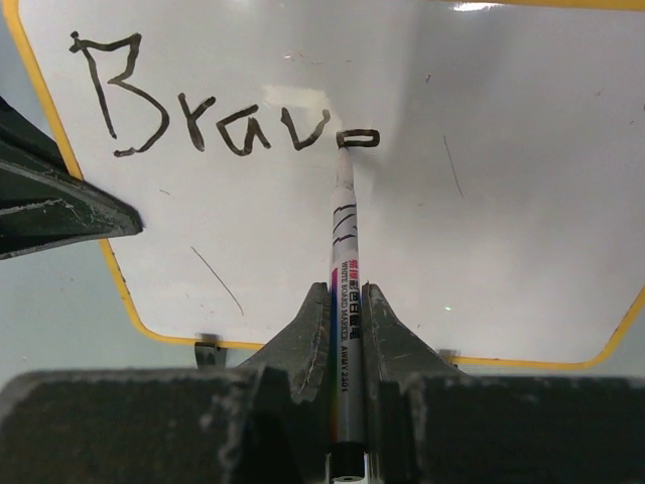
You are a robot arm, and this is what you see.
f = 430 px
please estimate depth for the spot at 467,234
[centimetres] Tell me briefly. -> It's 20.4 centimetres away.
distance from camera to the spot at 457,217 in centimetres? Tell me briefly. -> Maybe 19.9 centimetres.
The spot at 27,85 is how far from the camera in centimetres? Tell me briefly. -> The camera is 36.2 centimetres from the spot at 27,85.
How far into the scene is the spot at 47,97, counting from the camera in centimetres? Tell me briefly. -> It's 18.8 centimetres away.
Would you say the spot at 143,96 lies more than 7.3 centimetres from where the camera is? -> Yes.
